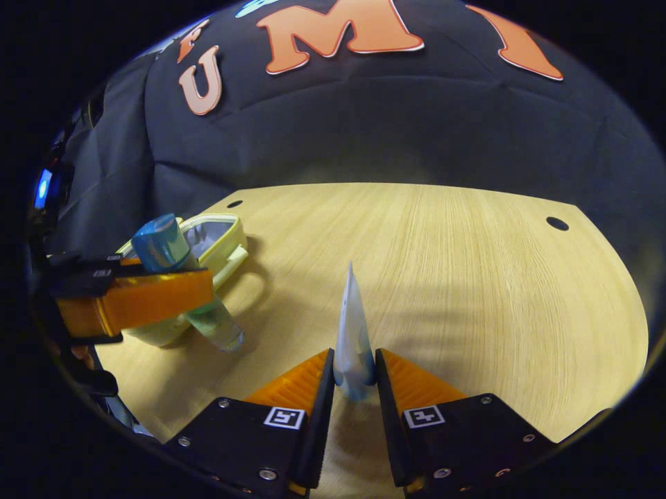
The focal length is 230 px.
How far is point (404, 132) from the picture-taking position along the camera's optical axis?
411 millimetres

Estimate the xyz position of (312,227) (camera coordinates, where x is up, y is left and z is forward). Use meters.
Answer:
(0.048, 0.040, 0.428)

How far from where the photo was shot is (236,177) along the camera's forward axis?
71.3 cm

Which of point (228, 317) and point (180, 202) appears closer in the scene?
point (228, 317)

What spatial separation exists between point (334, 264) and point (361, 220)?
135mm

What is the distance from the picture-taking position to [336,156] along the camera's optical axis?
1.748ft

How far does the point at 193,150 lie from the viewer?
652mm

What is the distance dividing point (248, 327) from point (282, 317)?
49mm

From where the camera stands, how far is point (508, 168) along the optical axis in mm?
356

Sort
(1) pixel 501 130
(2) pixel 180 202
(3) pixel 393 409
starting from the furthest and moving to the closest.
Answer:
(2) pixel 180 202 → (1) pixel 501 130 → (3) pixel 393 409

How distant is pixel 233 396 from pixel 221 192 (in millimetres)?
830

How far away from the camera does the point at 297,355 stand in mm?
214

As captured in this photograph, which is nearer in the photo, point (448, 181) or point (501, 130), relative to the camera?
point (501, 130)

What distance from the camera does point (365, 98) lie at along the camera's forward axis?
0.375m

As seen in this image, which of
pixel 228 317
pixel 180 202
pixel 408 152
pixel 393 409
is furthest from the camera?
pixel 180 202

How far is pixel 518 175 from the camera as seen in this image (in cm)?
35.2

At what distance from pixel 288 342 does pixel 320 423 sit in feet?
0.572

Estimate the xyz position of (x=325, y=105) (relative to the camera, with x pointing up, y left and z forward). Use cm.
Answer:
(37.9, 2.7, 42.0)

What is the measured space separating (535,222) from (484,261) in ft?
0.676

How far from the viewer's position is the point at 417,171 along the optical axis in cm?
47.9

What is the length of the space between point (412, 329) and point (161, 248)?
24.5cm

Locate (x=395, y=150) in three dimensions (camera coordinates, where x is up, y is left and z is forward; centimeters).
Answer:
(26.3, -13.8, 45.8)

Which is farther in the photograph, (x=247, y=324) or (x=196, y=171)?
(x=196, y=171)
